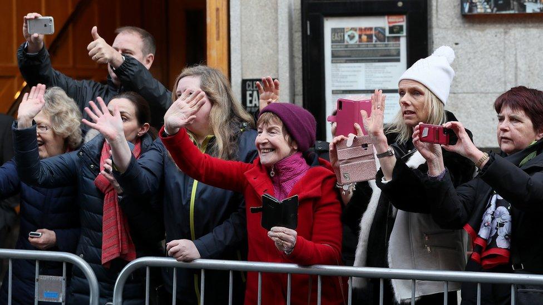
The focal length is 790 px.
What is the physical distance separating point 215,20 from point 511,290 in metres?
3.44

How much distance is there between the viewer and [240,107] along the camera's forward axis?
441 centimetres

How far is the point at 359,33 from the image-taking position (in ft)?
19.2

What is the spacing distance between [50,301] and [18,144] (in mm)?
860

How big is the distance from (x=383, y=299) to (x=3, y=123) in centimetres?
349

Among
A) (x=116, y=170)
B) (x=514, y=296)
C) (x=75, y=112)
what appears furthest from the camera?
(x=75, y=112)

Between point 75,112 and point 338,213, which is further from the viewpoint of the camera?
point 75,112

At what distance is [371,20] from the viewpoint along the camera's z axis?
5836 mm

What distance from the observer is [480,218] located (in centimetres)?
360

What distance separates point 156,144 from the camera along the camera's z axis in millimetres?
4391

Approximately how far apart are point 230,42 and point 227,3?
0.31 m

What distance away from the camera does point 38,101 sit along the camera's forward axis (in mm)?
4316

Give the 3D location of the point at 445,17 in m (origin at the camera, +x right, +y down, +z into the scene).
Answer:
(1.30, -1.01, 5.88)

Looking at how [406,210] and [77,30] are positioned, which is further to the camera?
[77,30]

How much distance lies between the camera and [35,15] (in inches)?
187

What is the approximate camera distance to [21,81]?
759cm

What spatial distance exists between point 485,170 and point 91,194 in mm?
2178

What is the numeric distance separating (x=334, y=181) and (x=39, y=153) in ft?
5.84

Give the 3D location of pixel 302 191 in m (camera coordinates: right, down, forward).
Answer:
(0.15, 0.19, 3.76)

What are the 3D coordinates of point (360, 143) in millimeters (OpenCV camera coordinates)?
(410, -41, 3646)

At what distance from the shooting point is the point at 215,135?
164 inches

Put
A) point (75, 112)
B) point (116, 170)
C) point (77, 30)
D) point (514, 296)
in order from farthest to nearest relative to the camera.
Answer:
point (77, 30), point (75, 112), point (116, 170), point (514, 296)
